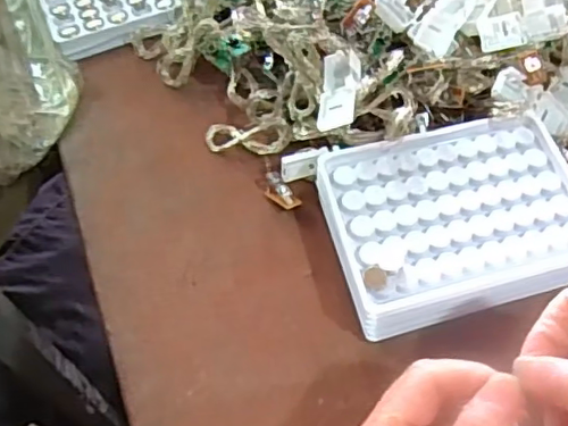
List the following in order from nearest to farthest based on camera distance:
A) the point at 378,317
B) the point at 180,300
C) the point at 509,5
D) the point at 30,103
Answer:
1. the point at 378,317
2. the point at 180,300
3. the point at 509,5
4. the point at 30,103

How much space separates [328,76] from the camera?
14.70 inches

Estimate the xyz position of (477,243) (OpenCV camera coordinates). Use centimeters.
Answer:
(9.7, 1.6, 32.9)

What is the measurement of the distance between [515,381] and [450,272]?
0.254 feet

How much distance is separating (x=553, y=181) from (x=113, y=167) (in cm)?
25.0

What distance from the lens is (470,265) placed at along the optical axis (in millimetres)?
324

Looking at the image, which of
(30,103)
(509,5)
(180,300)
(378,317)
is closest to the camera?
(378,317)

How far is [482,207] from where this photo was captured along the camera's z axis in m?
0.339

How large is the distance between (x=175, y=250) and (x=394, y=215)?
0.392 ft

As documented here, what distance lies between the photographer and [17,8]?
1.556ft

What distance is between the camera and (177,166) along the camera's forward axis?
0.400 meters

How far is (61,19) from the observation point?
460mm

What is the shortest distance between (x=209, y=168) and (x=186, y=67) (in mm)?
74

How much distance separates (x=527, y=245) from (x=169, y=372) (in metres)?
0.187

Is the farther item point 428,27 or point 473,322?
point 428,27

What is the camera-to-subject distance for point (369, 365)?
1.094 feet

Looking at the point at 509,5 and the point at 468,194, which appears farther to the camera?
the point at 509,5

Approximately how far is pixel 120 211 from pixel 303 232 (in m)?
0.102

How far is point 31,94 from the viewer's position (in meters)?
0.438

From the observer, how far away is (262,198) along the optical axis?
386 millimetres

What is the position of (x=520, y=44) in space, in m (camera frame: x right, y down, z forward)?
(0.140, -0.099, 0.379)

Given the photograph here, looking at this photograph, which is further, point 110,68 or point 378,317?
point 110,68

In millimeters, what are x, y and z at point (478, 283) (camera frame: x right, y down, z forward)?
(95, 35, 322)
